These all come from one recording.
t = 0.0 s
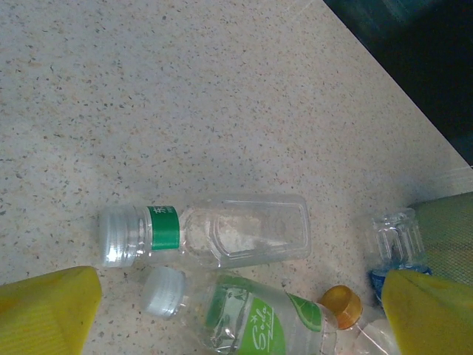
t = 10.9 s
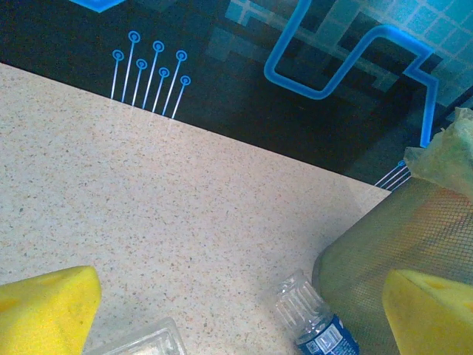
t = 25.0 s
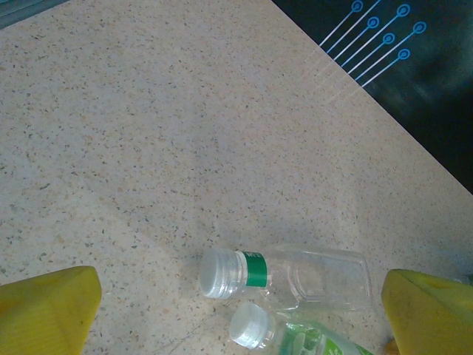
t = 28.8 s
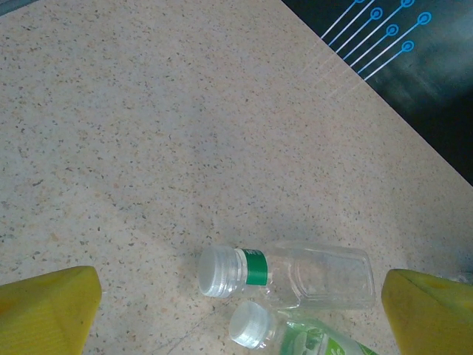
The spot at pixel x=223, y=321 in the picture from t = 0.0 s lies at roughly 7.6 in from the camera.
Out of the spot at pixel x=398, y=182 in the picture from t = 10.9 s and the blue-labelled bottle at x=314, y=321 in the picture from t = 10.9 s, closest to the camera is the blue-labelled bottle at x=314, y=321 in the picture from t = 10.9 s.
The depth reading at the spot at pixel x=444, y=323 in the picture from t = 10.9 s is 2.6 in.
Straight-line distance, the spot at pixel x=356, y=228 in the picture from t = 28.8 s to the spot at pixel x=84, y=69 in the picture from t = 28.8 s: 14.2 in.
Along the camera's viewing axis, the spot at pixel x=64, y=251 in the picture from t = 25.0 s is 8.7 in out.
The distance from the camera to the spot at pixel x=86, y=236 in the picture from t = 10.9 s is 13.7 in.
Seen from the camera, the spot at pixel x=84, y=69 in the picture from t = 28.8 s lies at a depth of 10.9 in.
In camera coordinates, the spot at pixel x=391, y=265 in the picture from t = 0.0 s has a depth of 13.3 in.
